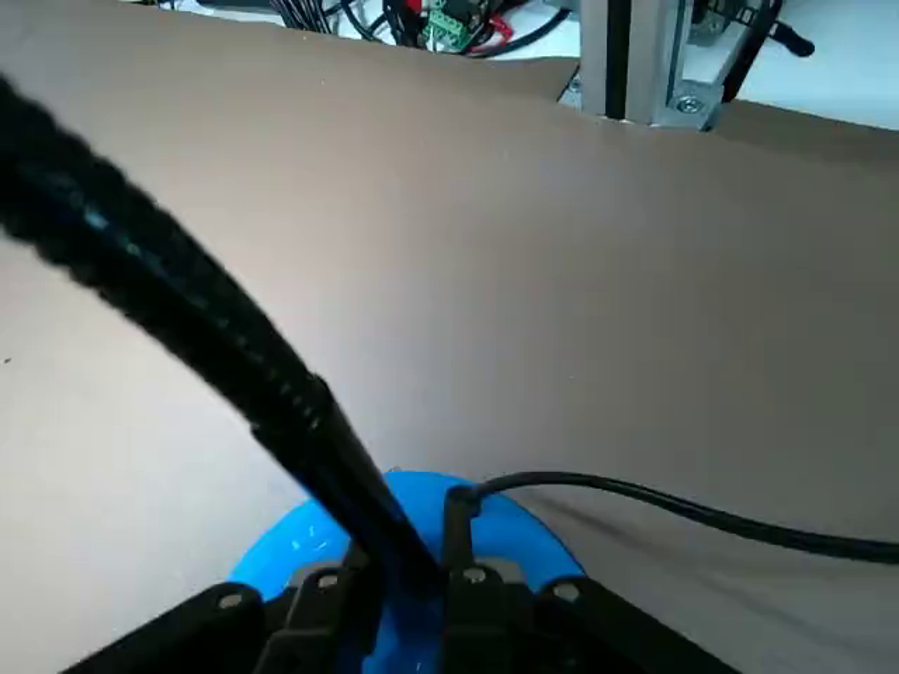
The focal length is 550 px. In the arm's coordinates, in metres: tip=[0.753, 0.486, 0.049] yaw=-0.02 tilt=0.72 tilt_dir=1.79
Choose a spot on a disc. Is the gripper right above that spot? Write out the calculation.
Disc: at (523, 539)
Spot straight below the gripper: (421, 529)
Offset right in the image ≈ 0.027 m
Offset up in the image ≈ 0.002 m
Image right, in the arm's axes = (cos(yaw), sin(yaw)) = (cos(-0.02), sin(-0.02)) = (1.000, -0.020)
Image up, in the arm's axes = (-sin(yaw), cos(yaw)) = (0.020, 1.000)
Move = offset right · image right + offset up · image up = 0.027 · (1.000, -0.020) + 0.002 · (0.020, 1.000) = (0.027, 0.001) m
Goal = tip + move = (0.753, 0.486) + (0.027, 0.001) = (0.780, 0.487) m
Distance to move = √(0.027² + 0.001²) = 0.027 m
Lined up (within 0.02 m)? 0.027 ≥ 0.02, so no
